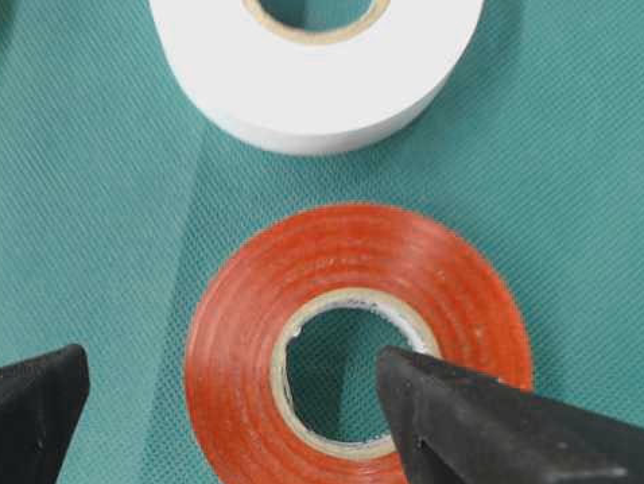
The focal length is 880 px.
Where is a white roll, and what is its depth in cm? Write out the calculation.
Pixel: (321, 81)
Endpoints: (175, 78), (447, 78)
Size in the image = 447 − 175 = 272 px
Actual size ≈ 6.1 cm
Depth = focal length × actual size / size in the image = 880 × 6.1 / 272 = 19.7 cm
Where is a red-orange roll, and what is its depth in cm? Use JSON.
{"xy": [349, 256], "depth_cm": 19.0}
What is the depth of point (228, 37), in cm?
19.2
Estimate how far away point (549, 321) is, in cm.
20.3
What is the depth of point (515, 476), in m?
0.093
